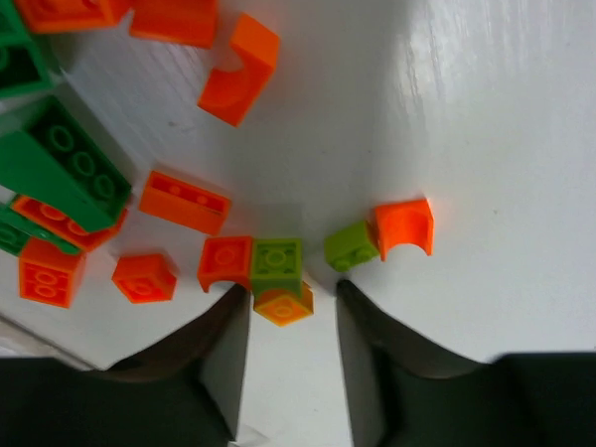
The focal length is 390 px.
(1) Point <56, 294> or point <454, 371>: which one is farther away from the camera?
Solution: Point <56, 294>, it's more distant.
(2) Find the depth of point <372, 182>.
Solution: Roughly 11.1 cm from the viewpoint.
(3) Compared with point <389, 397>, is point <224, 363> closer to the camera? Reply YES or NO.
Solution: NO
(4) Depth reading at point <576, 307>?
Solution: I'd estimate 15.7 cm.
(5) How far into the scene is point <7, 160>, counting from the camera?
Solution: Its depth is about 8.9 cm.
